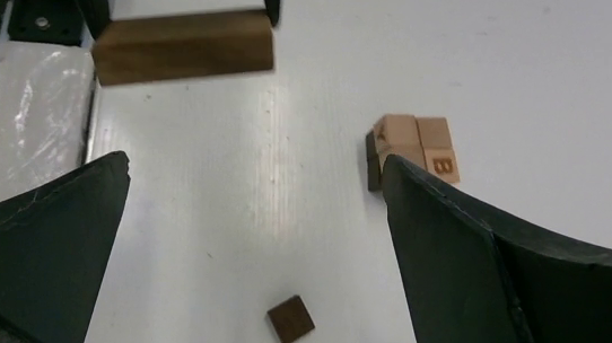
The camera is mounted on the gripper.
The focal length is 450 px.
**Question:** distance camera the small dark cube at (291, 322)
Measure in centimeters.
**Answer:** 36.6

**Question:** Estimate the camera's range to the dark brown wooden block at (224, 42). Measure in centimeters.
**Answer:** 14.4

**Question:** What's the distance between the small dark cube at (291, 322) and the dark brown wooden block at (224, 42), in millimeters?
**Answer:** 299

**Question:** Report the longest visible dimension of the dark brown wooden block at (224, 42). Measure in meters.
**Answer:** 0.059

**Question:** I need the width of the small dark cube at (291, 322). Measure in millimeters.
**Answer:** 31

